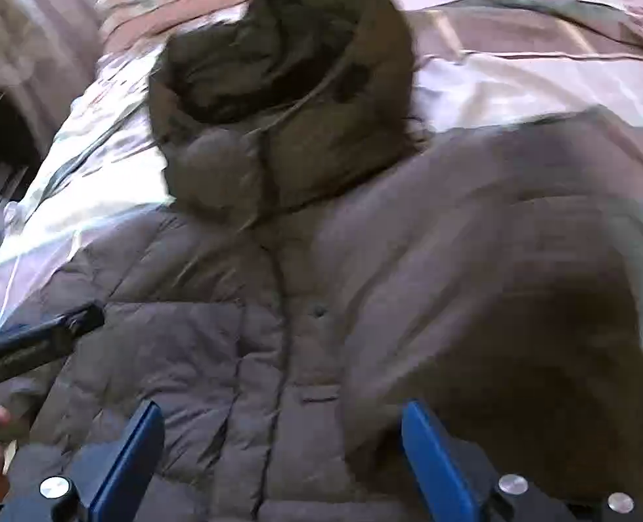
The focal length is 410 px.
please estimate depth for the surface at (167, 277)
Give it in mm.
Roughly 416 mm
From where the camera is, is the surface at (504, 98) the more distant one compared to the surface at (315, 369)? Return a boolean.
True
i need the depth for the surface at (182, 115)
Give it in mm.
Roughly 441 mm
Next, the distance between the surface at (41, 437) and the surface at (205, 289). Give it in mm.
Roughly 264 mm
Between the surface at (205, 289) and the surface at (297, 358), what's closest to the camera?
The surface at (297, 358)
